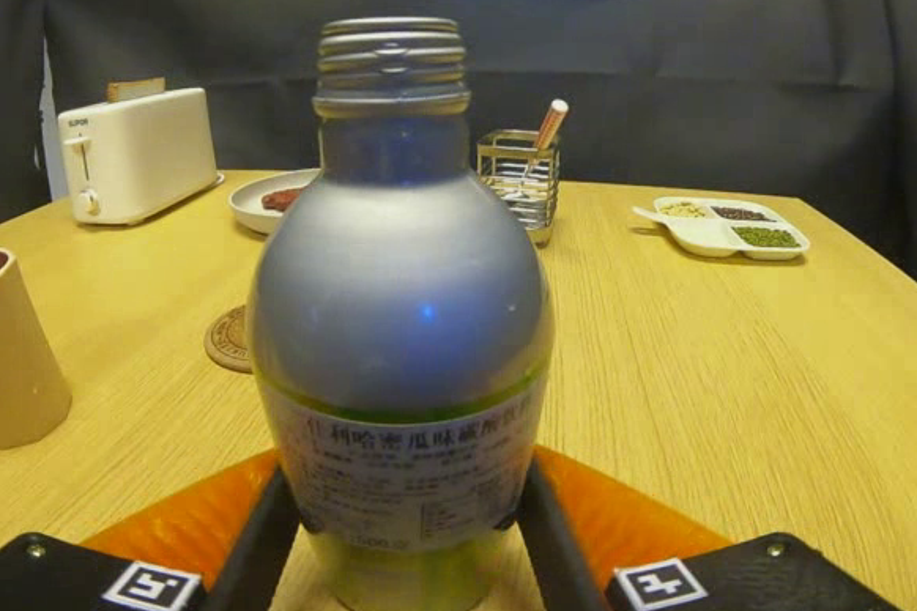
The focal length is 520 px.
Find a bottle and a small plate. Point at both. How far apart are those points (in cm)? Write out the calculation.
Bottle: at (396, 304), depth ≈ 8.0 cm
Small plate: at (249, 213), depth ≈ 48.8 cm
Difference across the image ≈ 16.6 cm
Depth difference = 48.8 - 8.0 = 40.8 cm
Total distance = √(difference across the image² + depth difference²) = √(16.6² + 40.8²) = 44.0 cm
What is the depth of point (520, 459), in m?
0.105
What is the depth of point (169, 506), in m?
0.100
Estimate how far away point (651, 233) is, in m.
0.467
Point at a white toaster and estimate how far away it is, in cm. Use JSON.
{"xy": [137, 150], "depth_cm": 55.2}
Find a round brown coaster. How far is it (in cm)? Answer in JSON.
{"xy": [229, 351], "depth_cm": 30.0}
